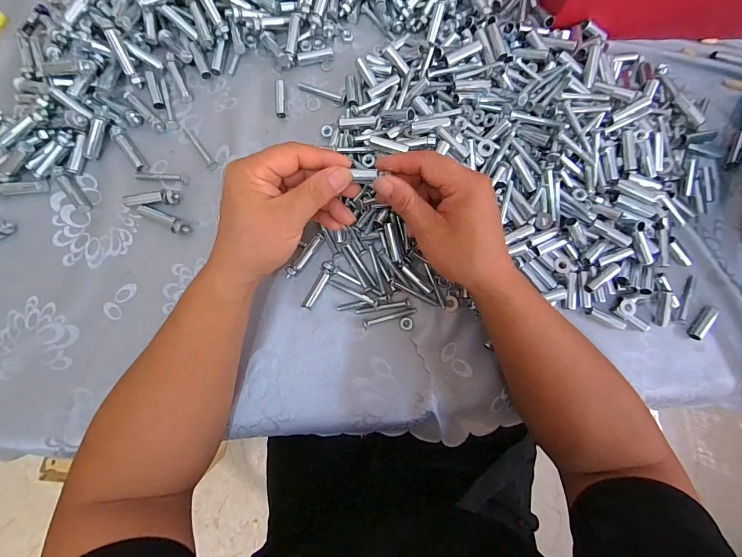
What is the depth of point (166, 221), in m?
0.342
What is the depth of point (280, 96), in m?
0.369
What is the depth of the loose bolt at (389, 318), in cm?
35.0
